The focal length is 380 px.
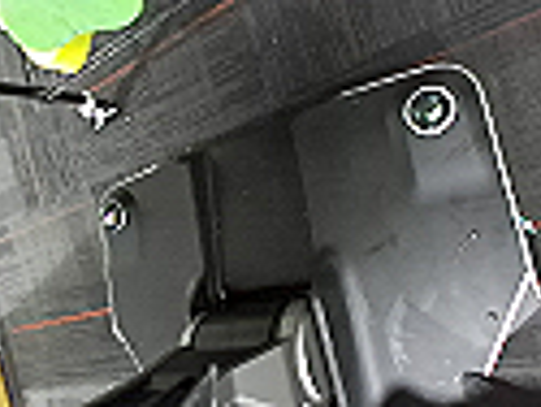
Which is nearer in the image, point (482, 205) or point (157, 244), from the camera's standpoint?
point (482, 205)

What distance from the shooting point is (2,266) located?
4.531 ft

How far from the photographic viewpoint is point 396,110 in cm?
44.3

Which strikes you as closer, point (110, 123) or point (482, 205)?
point (482, 205)

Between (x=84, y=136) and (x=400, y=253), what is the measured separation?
3.264ft

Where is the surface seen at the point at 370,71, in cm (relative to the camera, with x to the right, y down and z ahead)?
(19.0, -25.1, 71.5)

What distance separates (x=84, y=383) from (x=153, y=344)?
0.79m

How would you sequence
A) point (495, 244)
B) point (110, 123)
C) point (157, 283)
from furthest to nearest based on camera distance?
1. point (110, 123)
2. point (157, 283)
3. point (495, 244)

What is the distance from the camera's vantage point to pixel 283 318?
0.44m

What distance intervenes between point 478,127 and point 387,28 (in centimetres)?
38.2

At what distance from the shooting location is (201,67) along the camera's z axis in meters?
0.89

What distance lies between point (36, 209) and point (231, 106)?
0.81 meters

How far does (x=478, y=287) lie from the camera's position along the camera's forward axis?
1.301 ft

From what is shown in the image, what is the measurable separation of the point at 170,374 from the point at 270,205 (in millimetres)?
268

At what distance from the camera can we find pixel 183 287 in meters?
0.61

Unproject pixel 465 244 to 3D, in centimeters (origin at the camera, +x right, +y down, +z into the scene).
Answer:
(21.1, 4.4, 40.3)

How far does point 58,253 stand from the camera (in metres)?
1.22

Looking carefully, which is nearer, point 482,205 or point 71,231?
point 482,205

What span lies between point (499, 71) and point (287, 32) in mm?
406

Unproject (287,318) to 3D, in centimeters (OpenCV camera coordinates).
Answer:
(2.1, 13.4, 43.9)

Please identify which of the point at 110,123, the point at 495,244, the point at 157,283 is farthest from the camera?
the point at 110,123

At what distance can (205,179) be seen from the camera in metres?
0.63

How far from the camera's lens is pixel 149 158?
998mm
